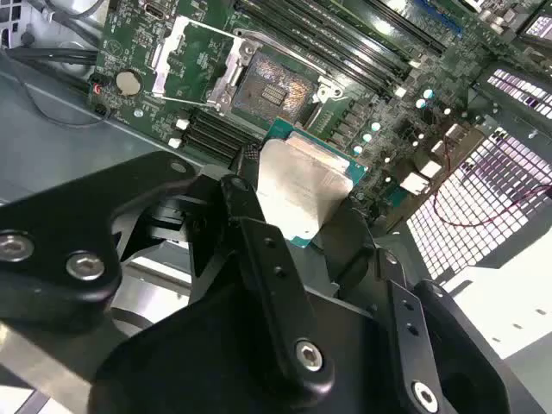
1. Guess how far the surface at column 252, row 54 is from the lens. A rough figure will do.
roughly 27 cm
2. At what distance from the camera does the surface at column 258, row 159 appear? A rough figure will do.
roughly 14 cm
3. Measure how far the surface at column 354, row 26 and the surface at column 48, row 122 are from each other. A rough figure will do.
roughly 25 cm
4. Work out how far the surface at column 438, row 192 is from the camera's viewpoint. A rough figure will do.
roughly 30 cm
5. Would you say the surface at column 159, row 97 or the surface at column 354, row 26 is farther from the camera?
the surface at column 159, row 97
